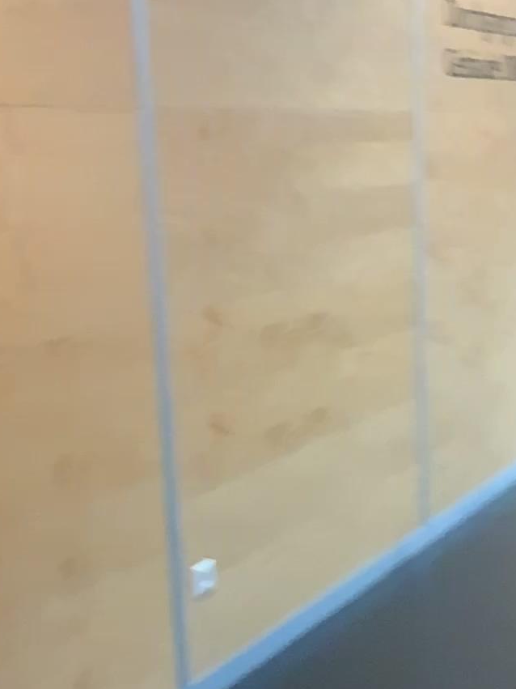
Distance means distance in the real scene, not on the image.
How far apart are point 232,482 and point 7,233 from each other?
1169 mm

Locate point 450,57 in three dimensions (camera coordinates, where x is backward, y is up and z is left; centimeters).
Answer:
(-506, 110, -74)

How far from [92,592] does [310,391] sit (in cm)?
122

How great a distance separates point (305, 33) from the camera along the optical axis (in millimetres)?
3980

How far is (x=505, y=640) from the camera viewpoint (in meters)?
3.73

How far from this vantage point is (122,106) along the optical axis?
10.3ft

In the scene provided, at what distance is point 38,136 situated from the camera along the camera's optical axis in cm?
285

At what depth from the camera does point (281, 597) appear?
154 inches

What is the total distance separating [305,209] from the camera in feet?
13.1

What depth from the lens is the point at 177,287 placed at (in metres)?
3.36

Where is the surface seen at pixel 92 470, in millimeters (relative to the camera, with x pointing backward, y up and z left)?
(-3062, -299, 393)

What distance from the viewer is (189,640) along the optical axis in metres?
3.46

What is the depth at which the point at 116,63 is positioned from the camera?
3109 millimetres

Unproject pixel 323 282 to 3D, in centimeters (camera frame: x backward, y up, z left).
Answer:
(-411, 19, -21)
